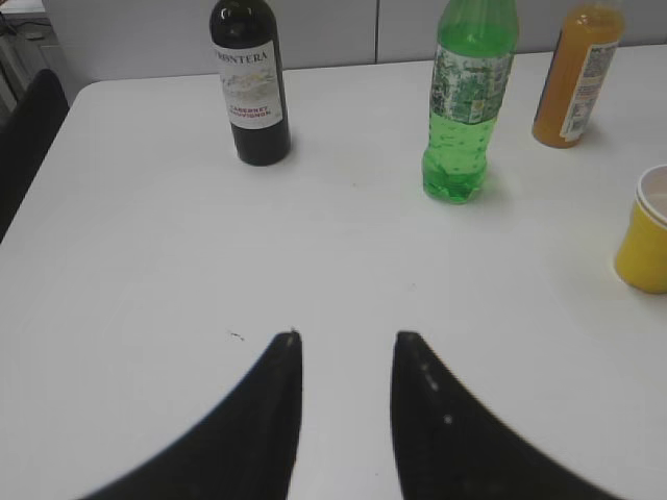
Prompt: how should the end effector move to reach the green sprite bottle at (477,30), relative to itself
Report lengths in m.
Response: right 0.100, then up 0.081, then forward 0.308

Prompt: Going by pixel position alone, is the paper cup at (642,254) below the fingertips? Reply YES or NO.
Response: NO

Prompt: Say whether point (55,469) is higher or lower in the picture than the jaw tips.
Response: lower

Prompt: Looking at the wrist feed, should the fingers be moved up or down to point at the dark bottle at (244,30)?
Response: up

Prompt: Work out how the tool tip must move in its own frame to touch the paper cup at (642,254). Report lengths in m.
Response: right 0.237, then down 0.084, then forward 0.277

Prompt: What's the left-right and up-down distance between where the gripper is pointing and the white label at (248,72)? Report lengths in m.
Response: left 0.086, then up 0.048

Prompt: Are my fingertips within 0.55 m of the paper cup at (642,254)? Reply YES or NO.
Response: YES

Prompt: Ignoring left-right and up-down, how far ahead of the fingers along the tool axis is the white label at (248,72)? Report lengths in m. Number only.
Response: 0.398

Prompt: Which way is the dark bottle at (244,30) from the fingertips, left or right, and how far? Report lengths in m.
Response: left 0.086

